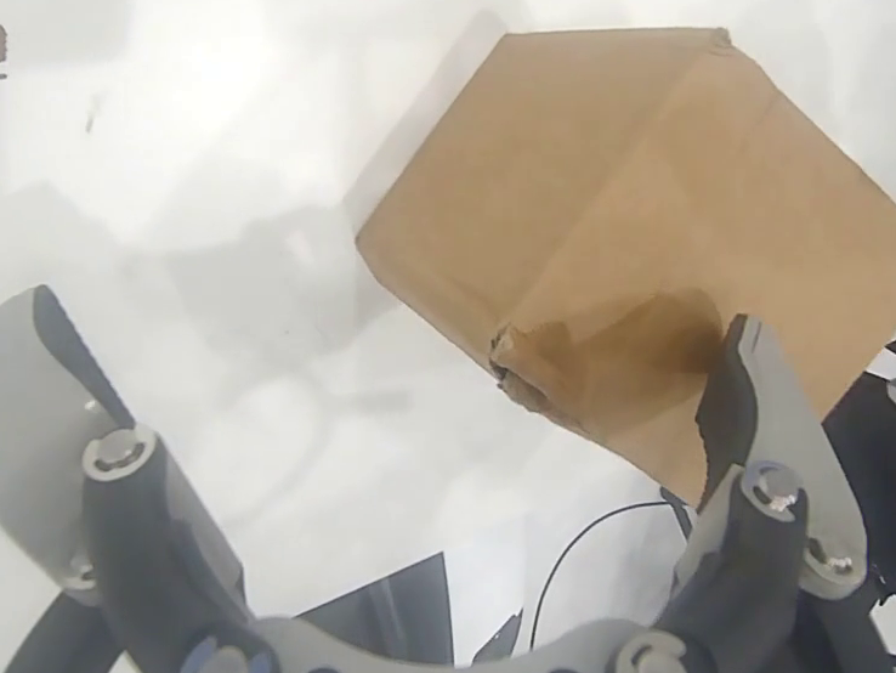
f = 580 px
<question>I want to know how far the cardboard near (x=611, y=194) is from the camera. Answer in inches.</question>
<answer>4.3in</answer>
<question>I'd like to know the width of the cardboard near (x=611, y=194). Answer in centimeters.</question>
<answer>8.1cm</answer>
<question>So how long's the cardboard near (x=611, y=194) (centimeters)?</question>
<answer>12.5cm</answer>
